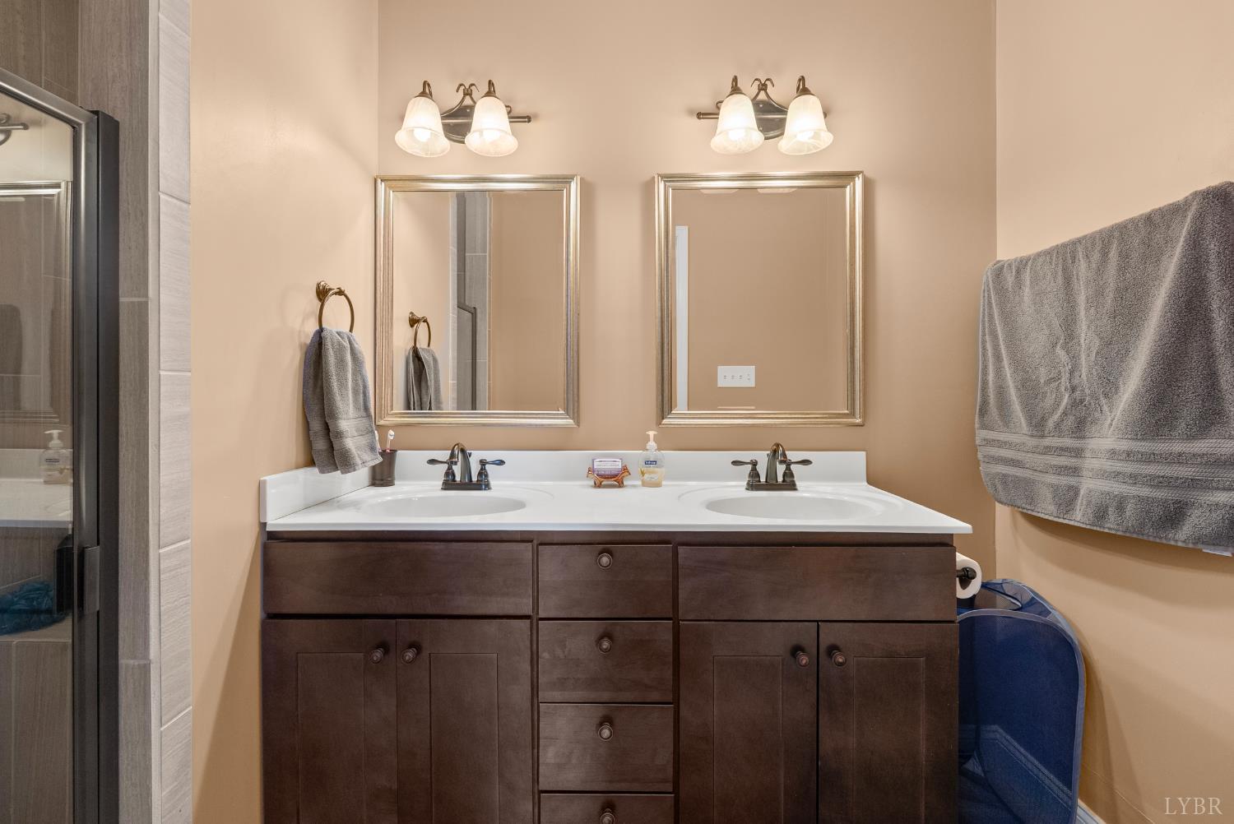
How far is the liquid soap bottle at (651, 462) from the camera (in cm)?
168.7
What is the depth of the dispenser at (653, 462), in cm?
168.7
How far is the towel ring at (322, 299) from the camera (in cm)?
144.4
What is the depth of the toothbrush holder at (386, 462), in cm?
173.0
